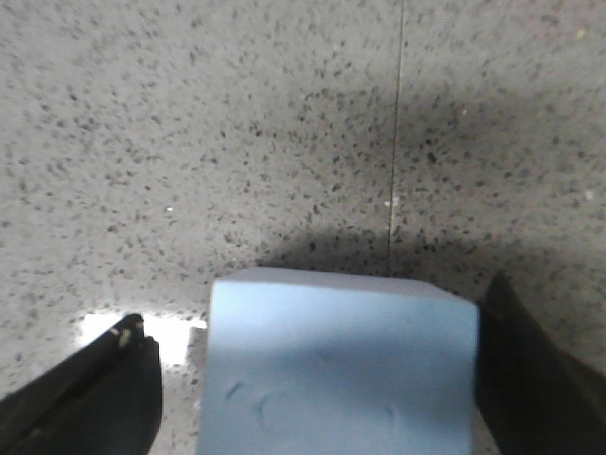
Input: I'd like the distance from the camera to the point at (49, 167).
A) 35cm B) 17cm
Output: B
Input: From this vantage point, how far off is the point at (386, 239)?
A) 16cm B) 9cm
Output: A
Input: How far is the point at (294, 253) from me, looking through this camera?
A) 28cm B) 16cm
Output: B
Input: Tell me the distance from the viewpoint to the point at (106, 316).
A) 4cm B) 16cm C) 8cm
Output: B
Input: Depth estimate for the point at (109, 299), please.
A) 10cm B) 16cm
Output: B
Input: The point at (297, 416) or the point at (58, 435), which one's closer?
A) the point at (58, 435) B) the point at (297, 416)
Output: A
